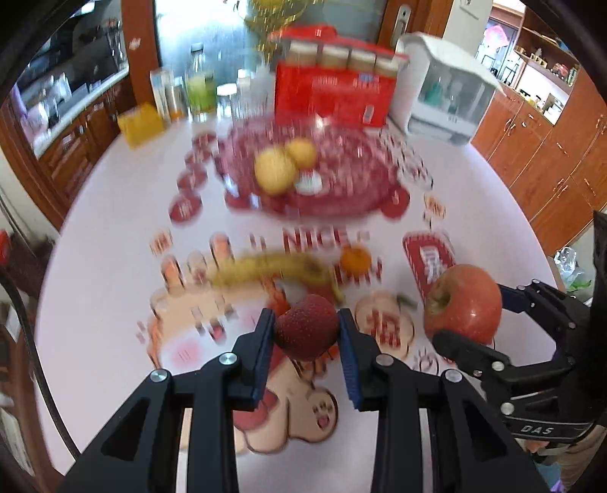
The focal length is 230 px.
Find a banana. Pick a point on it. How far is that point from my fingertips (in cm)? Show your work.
Where the fingertips would meet: pixel (301, 317), depth: about 13.1 cm
Banana: pixel (302, 267), depth: about 25.3 cm
Ahead = object depth - fingertip depth = 25.3 - 13.1 = 12.2 cm
Right of the fingertips: about 0.1 cm
Down from the fingertips: about -2.3 cm
Total distance = sqrt(ahead^2 + right^2 + down^2) = sqrt(12.2^2 + 0.1^2 + (-2.3)^2) = 12.4 cm
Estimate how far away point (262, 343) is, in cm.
9.2
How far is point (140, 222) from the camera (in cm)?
29.6
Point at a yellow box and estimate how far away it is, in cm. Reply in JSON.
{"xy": [140, 124], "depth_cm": 37.5}
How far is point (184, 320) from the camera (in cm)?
23.7
